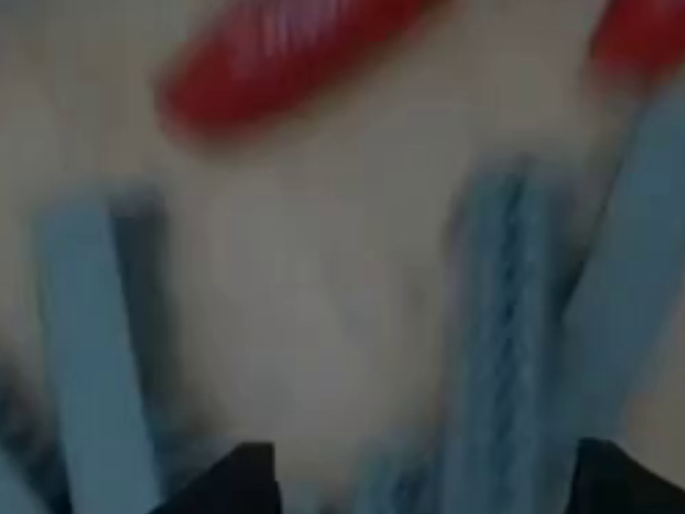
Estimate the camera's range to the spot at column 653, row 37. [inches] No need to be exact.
7
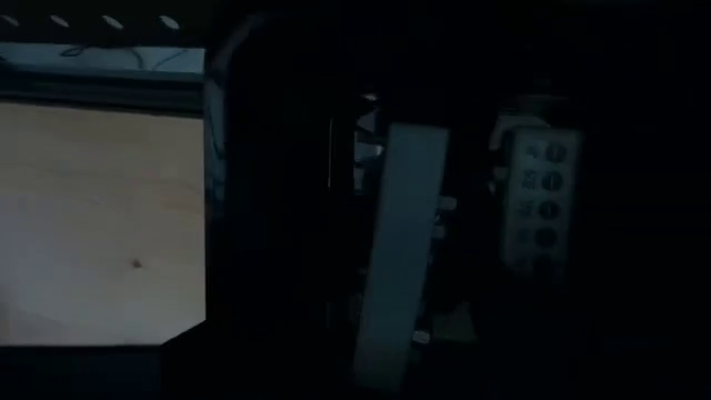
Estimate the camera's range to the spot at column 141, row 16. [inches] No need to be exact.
7
